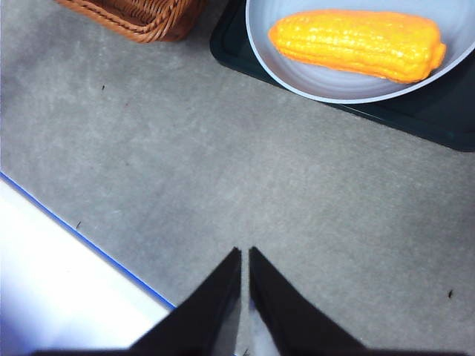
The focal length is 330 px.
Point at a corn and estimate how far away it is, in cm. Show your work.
Location: (398, 47)
Edge pixels: (276, 23), (443, 56)
Size in the image = sqrt((443 - 276)^2 + (56 - 23)^2) = 170 px
Actual size: about 13.1 cm
Distance from the camera = focal length * actual size / size in the image = 330 * 13.1 / 170 = 25.4 cm
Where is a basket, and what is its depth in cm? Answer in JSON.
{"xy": [159, 27], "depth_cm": 30.7}
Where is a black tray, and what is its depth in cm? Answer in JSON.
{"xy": [436, 113], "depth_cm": 26.1}
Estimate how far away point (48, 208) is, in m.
0.384
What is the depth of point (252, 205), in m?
0.300
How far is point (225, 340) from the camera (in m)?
0.083
